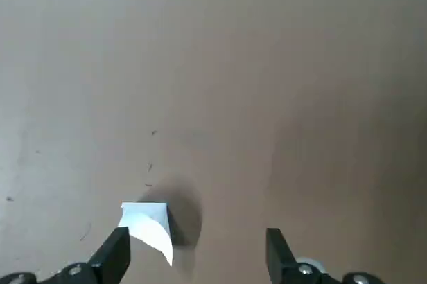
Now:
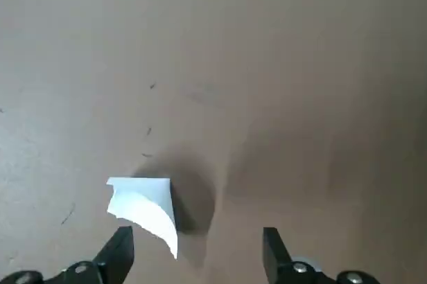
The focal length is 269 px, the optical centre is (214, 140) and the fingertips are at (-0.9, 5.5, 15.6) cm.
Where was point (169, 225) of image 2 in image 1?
[166, 239]
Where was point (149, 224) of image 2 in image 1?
[150, 240]
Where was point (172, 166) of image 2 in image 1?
[168, 194]
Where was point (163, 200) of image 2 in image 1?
[162, 219]
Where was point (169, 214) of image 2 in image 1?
[167, 231]
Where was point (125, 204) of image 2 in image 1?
[133, 222]
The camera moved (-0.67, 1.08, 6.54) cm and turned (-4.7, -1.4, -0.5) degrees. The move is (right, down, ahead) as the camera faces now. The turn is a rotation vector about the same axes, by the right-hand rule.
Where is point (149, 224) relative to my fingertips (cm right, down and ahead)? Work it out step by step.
In image 1: (150, 240)
Lens distortion: small
With the camera's turn undone = (150, 240) rotated by (4.7, 1.4, 0.5) degrees = (158, 215)
Parallax in x = 158 − 149 = 9 px, too small to triangulate
Estimated depth ≈ 21.0 cm
Right of the camera = (x − centre x) × depth / focal length = (149 − 214) × 21.0 / 269 = -5.1 cm
Down from the camera = (y − centre y) × depth / focal length = (224 − 140) × 21.0 / 269 = 6.6 cm
Offset = (right, down, depth) − fingertips = (-5.1, 6.6, 21.0) − (-0.9, 5.5, 15.6) = (-4.2, 1.1, 5.4) cm
Between the fingers? no
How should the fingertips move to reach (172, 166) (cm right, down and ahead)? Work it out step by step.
In image 1: (168, 194)
Lens distortion: small
With the camera's turn undone = (168, 194) rotated by (4.7, 1.4, 0.5) degrees = (175, 171)
Parallax in y = 171 − 166 = 5 px, too small to triangulate
Estimated depth ≈ 21.8 cm
Right of the camera = (x − centre x) × depth / focal length = (172 − 214) × 21.8 / 269 = -3.4 cm
Down from the camera = (y − centre y) × depth / focal length = (166 − 140) × 21.8 / 269 = 2.1 cm
Offset = (right, down, depth) − fingertips = (-3.4, 2.1, 21.8) − (-0.9, 5.5, 15.6) = (-2.5, -3.4, 6.2) cm
Between the fingers? no
